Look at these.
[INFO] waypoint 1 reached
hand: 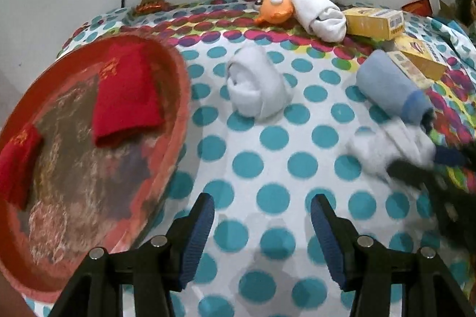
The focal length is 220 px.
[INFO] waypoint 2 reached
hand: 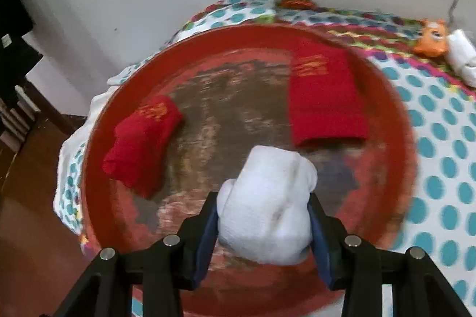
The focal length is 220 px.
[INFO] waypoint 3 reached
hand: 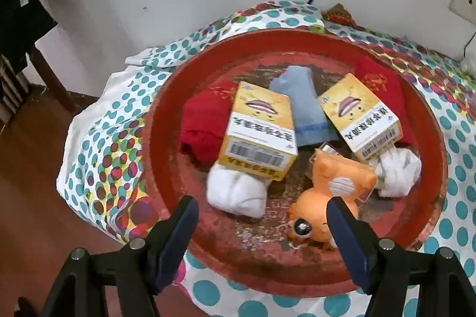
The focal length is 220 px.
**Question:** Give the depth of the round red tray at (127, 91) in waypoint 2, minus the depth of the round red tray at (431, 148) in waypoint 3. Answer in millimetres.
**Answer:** 42

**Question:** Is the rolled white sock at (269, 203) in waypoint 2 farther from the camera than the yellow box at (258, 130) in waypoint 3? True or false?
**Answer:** False.

